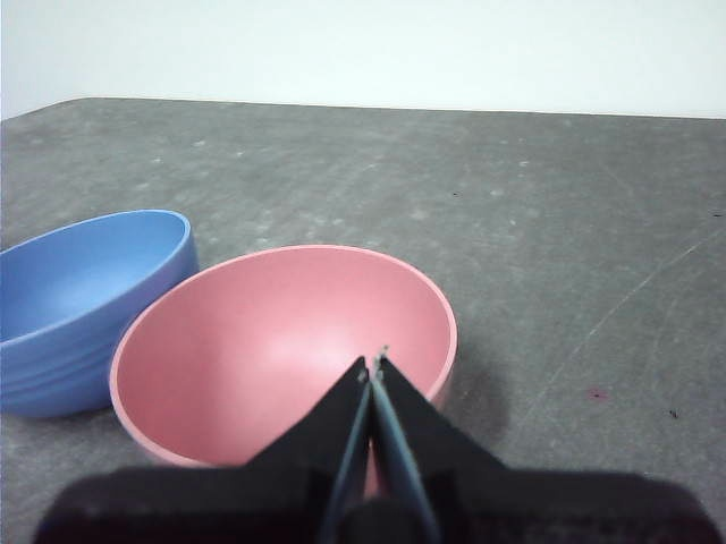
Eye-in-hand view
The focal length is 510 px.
> Need depth of point [445, 525] from the camera.
About 6.3 centimeters
> Need depth of point [296, 462] from the camera.
About 8.0 centimeters
> Need depth of point [87, 370] from the camera.
About 24.0 centimeters
> Need depth of point [285, 353] from the camera.
About 29.4 centimeters
> Need depth of point [275, 177] from the camera.
About 57.1 centimeters
> Need depth of point [673, 192] from the camera.
About 48.1 centimeters
> Say the depth of point [35, 59].
About 93.2 centimeters
> Distance, point [445, 525] to point [296, 462]?
About 2.7 centimeters
